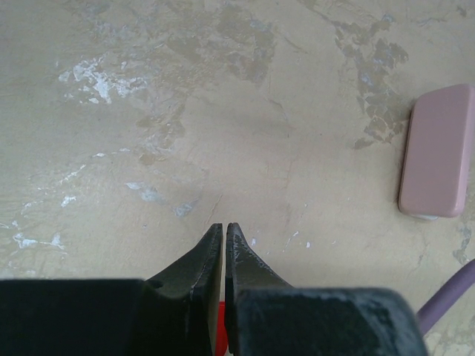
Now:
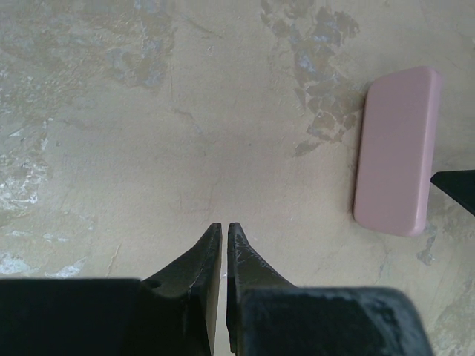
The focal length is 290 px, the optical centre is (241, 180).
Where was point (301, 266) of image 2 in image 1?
[354, 241]
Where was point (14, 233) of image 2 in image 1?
[154, 171]
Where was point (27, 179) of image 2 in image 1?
[168, 134]
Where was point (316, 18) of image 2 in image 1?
[375, 46]
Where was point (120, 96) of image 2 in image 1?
[235, 85]
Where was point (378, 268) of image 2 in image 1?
[418, 257]
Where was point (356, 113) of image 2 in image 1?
[403, 122]
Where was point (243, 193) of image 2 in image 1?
[313, 171]
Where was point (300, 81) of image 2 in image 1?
[361, 92]
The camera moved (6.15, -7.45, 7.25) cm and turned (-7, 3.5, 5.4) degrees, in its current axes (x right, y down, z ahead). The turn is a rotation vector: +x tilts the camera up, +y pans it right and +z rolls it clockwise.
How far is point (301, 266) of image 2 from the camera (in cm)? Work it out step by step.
Match in image 1: (354, 241)
Lens distortion: small
Without the rotation = (354, 241) rotated by (7, -3.5, -5.4) degrees = (336, 194)
Shift in y = 194 − 266 = -72 px
Pixels from centre = 194 − 180 = 14 px
Depth = (focal length × move down − pixels from centre × move ahead) / shift = (290 × (-7.45) − 14 × 7.25) / (-72) = (-2160.5 − 101.5) / (-72) = -2262 / (-72) = 31.4 cm
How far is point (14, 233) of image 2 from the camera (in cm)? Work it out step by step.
Match in image 1: (154, 171)
Lens distortion: small
Without the rotation = (154, 171) rotated by (7, -3.5, -5.4) degrees = (131, 144)
Shift in x = 131 − 14 = 117 px
Pixels from centre = 131 − 241 = -110 px
Depth = (focal length × move right − pixels from centre × move ahead) / shift = (290 × 6.15 − (-110) × 7.25) / 117 = (1783.5 − (-797.5)) / 117 = 2581 / 117 = 22.1 cm
